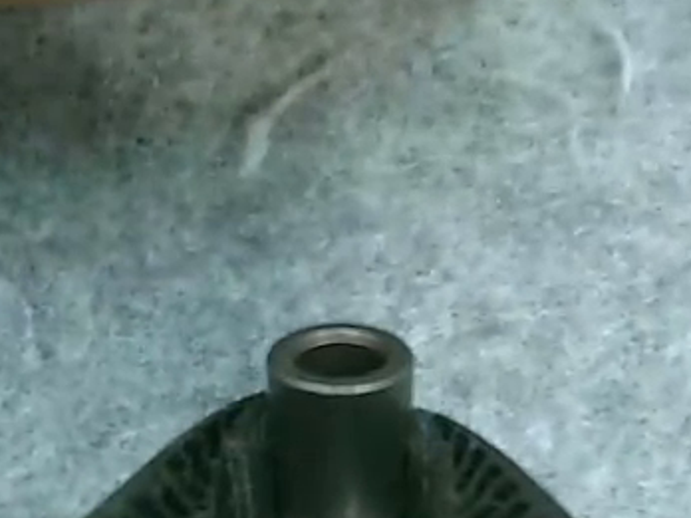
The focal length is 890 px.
The surface at (151, 421) and the short black sleeve at (334, 517): distance in inches? About 2.3 in.
From where the camera stands, is the surface at (185, 22) or the short black sleeve at (334, 517) closer? The short black sleeve at (334, 517).
Range to the surface at (120, 386) in inches? About 6.4 in.
Tell me how far into the scene the surface at (12, 52) sits, measured from the camera. [inches] About 6.5 in.
